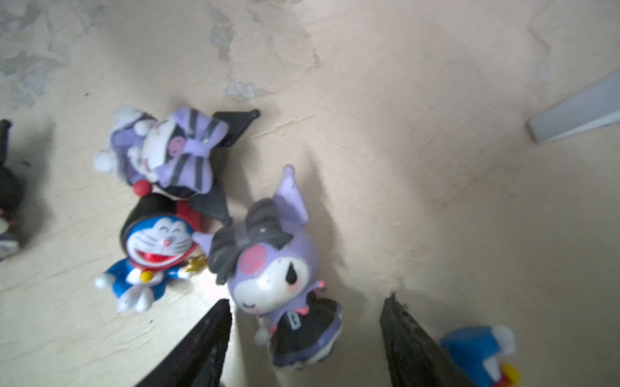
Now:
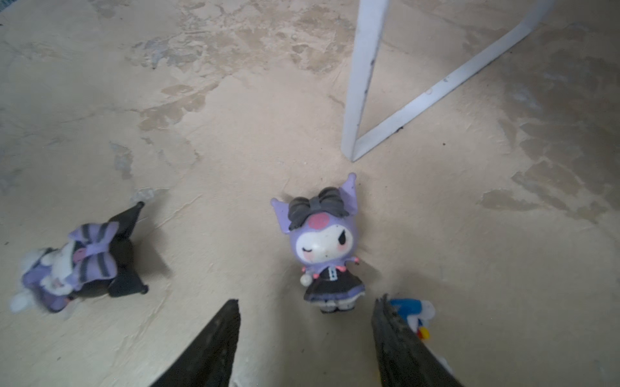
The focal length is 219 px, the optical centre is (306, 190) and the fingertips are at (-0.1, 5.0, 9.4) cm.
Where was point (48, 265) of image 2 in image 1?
[140, 136]
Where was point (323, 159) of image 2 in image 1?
[492, 123]
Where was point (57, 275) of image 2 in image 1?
[147, 157]
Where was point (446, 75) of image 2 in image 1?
out of view
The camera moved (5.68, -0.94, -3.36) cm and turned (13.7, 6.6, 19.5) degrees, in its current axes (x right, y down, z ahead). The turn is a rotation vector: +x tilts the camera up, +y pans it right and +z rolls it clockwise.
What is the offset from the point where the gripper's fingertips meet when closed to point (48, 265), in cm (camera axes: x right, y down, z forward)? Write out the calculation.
Match in image 1: (140, 136)
Lens distortion: small
With the camera's turn undone = (140, 136) rotated by (-13.7, -6.6, -19.5) degrees = (96, 254)
Disparity in x = 96 - 48 = 48 px
Pixels from centre = 96 - 306 = -210 px
Depth = (focal length * move right - pixels from centre * move ahead) / disparity = (219 * 5.68 - (-210) * (-3.36)) / 48 = (1243.92 - 705.6) / 48 = 538.32 / 48 = 11.2 cm
Right of the camera: about -13.2 cm
Down from the camera: about 3.6 cm
From the fingertips = (right, down, depth) - fingertips = (-13.2, 3.6, 11.2) - (-0.1, 5.0, 9.4) = (-13.1, -1.4, 1.8) cm
Would the fingertips close on that exact spot? no
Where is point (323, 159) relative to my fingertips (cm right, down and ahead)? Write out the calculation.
Match in image 1: (492, 123)
Lens distortion: small
With the camera's turn undone = (492, 123) rotated by (-13.7, -6.6, -19.5) degrees = (423, 134)
Disparity in x = 423 - 323 = 100 px
Pixels from centre = 423 - 306 = 117 px
Depth = (focal length * move right - pixels from centre * move ahead) / disparity = (219 * 5.68 - 117 * (-3.36)) / 100 = (1243.92 - (-393.12)) / 100 = 1637.04 / 100 = 16.4 cm
Right of the camera = (x - centre x) * depth / focal length = (323 - 306) * 16.4 / 219 = 1.3 cm
Down from the camera = (y - centre y) * depth / focal length = (159 - 190) * 16.4 / 219 = -2.3 cm
From the fingertips = (right, down, depth) - fingertips = (1.3, -2.3, 16.4) - (-0.1, 5.0, 9.4) = (1.4, -7.3, 7.0) cm
Would the fingertips close on that exact spot? no
